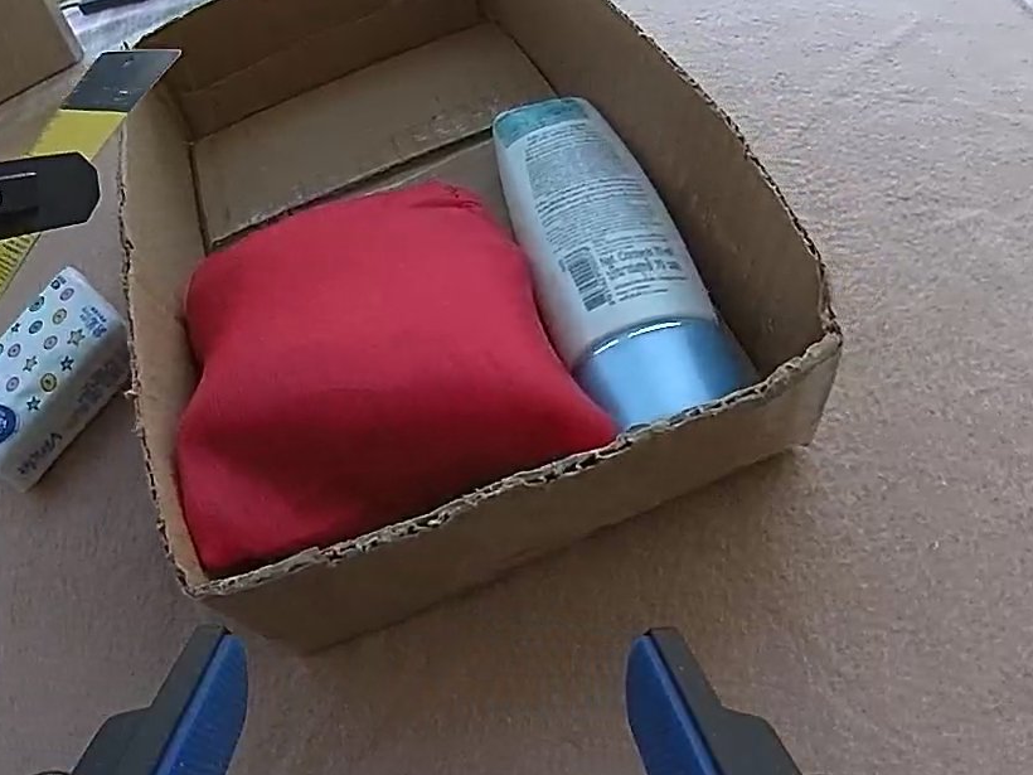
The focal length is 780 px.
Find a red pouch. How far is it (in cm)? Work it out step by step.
Pixel: (377, 359)
Opposite edges: (178, 430), (534, 297)
Apparent size = sqrt((534 - 178)**2 + (430 - 297)**2) = 380 px
True size ~ 9.8 cm
Distance from the camera = focal length * true size / apparent size = 780 * 9.8 / 380 = 20.1 cm
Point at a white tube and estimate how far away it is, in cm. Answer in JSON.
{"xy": [621, 298], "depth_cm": 20.3}
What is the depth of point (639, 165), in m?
0.237
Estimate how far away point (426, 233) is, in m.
0.221
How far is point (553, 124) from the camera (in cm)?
24.8
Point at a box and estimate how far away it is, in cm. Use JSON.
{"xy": [369, 63], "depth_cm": 33.2}
